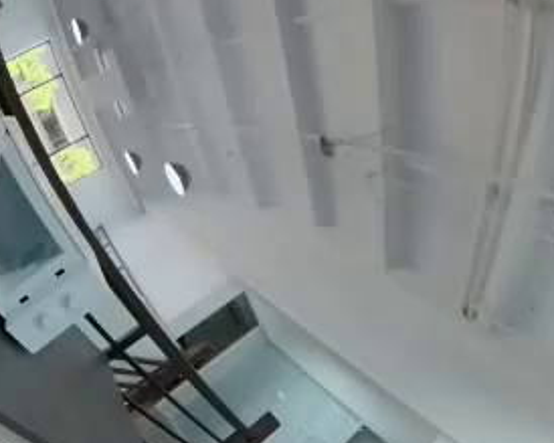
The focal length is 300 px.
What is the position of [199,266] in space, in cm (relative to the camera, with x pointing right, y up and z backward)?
(-135.2, -72.9, -534.3)

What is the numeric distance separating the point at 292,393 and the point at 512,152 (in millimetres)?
4726

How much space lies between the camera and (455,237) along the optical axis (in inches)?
109.44

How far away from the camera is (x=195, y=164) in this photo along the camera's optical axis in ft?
21.501

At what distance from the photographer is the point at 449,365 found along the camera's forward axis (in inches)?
97.46

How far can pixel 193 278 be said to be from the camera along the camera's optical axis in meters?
5.140

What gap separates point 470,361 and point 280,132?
12.386ft

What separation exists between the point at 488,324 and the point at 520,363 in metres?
0.524

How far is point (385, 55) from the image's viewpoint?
269.3 cm

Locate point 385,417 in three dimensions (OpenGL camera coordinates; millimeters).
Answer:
(1453, -2668, -3456)

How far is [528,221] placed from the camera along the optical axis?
79.91 inches

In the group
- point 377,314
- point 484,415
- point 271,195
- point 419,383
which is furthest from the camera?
point 271,195

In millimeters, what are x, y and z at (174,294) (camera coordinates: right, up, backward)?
(-1686, -1118, -4923)

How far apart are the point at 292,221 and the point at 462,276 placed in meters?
2.964

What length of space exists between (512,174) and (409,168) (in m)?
1.137

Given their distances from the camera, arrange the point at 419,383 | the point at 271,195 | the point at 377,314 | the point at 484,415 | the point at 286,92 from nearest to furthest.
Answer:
the point at 484,415
the point at 419,383
the point at 377,314
the point at 286,92
the point at 271,195

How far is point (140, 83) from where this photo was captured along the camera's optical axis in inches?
247.50

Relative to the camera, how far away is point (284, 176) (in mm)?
4844

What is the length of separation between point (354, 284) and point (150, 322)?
274.4 centimetres

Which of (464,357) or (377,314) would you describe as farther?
(377,314)

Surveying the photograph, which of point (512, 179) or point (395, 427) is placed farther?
point (395, 427)

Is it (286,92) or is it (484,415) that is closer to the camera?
(484,415)

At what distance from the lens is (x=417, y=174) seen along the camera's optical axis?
295.7 cm
